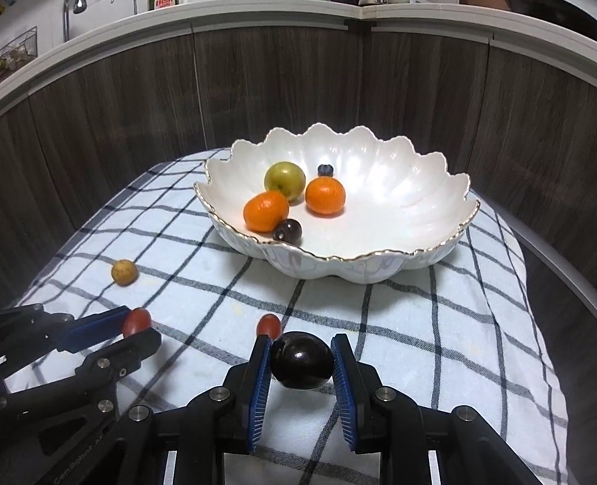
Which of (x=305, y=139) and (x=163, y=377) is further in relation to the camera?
(x=305, y=139)

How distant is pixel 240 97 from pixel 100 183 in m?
0.390

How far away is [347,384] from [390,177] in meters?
0.315

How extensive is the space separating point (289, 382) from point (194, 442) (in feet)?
0.176

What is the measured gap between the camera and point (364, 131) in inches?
14.45

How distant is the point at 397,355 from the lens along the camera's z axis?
17.4 centimetres

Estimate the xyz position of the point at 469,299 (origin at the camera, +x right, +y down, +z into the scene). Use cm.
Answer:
(15.3, 4.7, 20.6)

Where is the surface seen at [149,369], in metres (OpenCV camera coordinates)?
(-0.112, 0.092, 0.166)

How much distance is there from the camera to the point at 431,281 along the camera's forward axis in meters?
0.227

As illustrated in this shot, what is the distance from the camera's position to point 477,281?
219mm

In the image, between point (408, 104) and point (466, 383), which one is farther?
point (408, 104)

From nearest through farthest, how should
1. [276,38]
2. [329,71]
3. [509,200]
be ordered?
[509,200] < [276,38] < [329,71]

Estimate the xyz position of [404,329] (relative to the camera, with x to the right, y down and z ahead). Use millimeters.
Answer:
(81, 65, 191)

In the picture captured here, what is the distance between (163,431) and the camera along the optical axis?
0.059m

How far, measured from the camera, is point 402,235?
27.3 centimetres

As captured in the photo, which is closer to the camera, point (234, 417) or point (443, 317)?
point (234, 417)

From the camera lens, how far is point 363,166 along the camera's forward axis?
1.200ft

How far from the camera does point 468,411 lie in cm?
5.9

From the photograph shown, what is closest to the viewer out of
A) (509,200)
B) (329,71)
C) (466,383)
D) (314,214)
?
(466,383)

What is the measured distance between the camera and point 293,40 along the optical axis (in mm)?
539

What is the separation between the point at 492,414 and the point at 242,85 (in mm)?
707

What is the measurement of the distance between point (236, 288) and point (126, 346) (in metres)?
0.122

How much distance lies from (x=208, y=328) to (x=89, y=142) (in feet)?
1.847
